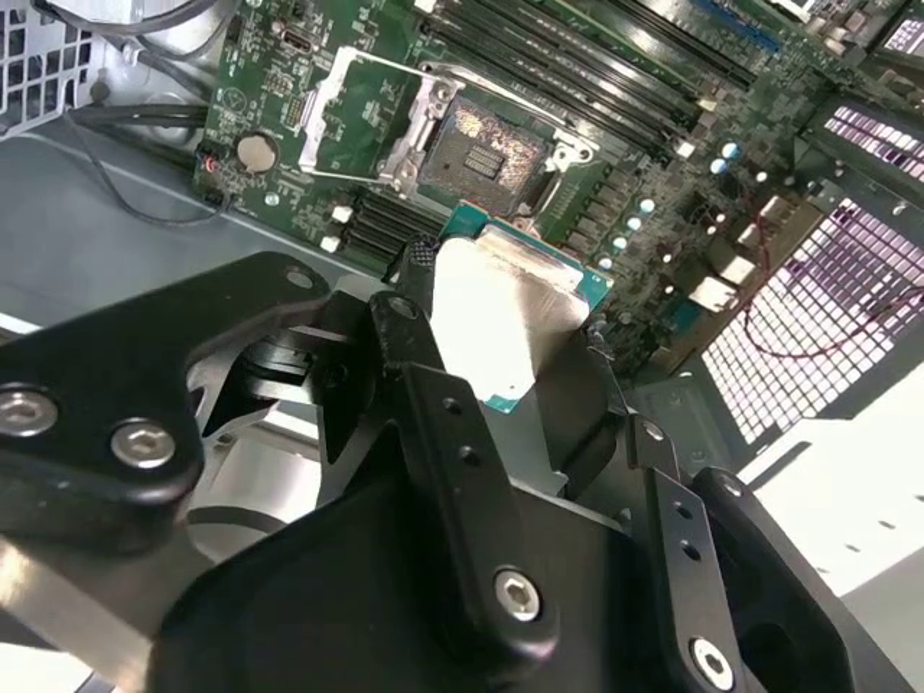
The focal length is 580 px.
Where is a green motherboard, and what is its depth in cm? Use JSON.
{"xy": [624, 130], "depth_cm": 30.1}
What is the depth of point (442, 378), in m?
0.092
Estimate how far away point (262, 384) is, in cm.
10.4
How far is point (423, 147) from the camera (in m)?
0.309
